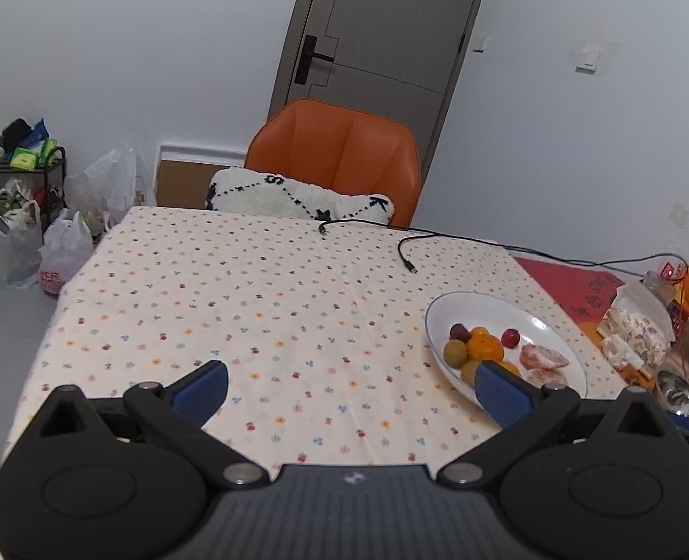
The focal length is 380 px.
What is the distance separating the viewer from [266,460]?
251 mm

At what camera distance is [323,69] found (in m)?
1.565

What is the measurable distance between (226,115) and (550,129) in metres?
1.400

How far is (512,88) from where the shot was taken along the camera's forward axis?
133.8 centimetres

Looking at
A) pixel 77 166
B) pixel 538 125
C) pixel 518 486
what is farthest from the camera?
pixel 77 166

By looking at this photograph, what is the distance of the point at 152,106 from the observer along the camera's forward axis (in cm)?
145.4

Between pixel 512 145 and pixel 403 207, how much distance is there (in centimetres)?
75.9

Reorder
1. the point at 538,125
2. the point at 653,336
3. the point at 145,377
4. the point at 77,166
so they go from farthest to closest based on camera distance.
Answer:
the point at 77,166, the point at 538,125, the point at 653,336, the point at 145,377

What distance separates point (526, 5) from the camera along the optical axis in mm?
1184

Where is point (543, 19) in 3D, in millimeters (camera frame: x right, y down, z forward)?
(816, -1079, 1113)

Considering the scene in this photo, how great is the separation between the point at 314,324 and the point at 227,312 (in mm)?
94

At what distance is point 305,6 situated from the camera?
1.366 m

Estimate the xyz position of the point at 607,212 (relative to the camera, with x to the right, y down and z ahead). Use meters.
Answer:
(0.818, -0.207, 0.950)

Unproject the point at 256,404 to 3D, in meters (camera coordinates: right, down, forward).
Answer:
(-0.073, 0.103, 0.294)

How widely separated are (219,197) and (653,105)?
4.204 feet

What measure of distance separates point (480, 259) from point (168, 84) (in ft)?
5.123

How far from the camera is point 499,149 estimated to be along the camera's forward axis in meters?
1.440

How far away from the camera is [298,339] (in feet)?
1.238

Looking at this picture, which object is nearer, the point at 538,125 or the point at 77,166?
the point at 538,125

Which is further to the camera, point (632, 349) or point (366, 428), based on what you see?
point (632, 349)

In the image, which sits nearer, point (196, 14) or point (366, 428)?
point (366, 428)

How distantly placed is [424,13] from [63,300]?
191.2 cm

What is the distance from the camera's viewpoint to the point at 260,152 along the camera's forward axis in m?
0.963
